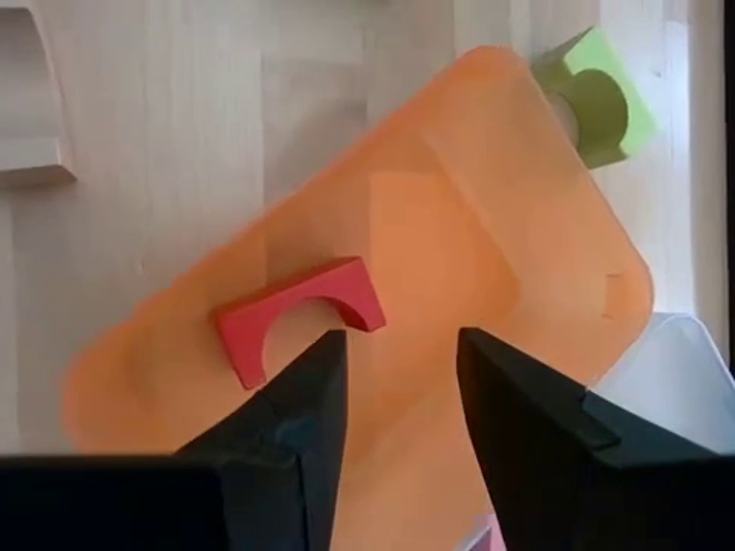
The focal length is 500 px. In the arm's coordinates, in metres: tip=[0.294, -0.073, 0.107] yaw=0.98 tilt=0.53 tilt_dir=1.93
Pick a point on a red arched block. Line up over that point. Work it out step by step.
Red arched block: at (337, 282)
Spot straight below the gripper: (293, 332)
Offset right in the picture ≈ 0.010 m
Offset up in the picture ≈ 0.020 m
Picture right, in the arm's axes = (cos(yaw), sin(yaw)) = (cos(0.98), sin(0.98)) = (0.557, 0.830)
Picture up, in the arm's axes = (-sin(yaw), cos(yaw)) = (-0.830, 0.557)
Move = offset right × picture right + offset up × picture up = 0.010 × (0.557, 0.830) + 0.020 × (-0.830, 0.557) = (-0.011, 0.019) m
Target = tip + move = (0.294, -0.073) + (-0.011, 0.019) = (0.283, -0.054) m
Distance to move = √((-0.011)² + 0.019²) = 0.022 m
Lined up before the move (within 0.02 m)? 0.022 ≥ 0.02, so no
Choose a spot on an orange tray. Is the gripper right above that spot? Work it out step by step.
Orange tray: at (460, 199)
Spot straight below the gripper: (293, 332)
Offset right in the picture ≈ 0.082 m
Offset up in the picture ≈ 0.064 m
Picture right, in the arm's axes = (cos(yaw), sin(yaw)) = (cos(0.98), sin(0.98)) = (0.557, 0.830)
Picture up, in the arm's axes = (-sin(yaw), cos(yaw)) = (-0.830, 0.557)
Move = offset right × picture right + offset up × picture up = 0.082 × (0.557, 0.830) + 0.064 × (-0.830, 0.557) = (-0.007, 0.104) m
Target = tip + move = (0.294, -0.073) + (-0.007, 0.104) = (0.287, 0.031) m
Distance to move = √((-0.007)² + 0.104²) = 0.104 m
Lined up (within 0.02 m)? 0.104 ≥ 0.02, so no
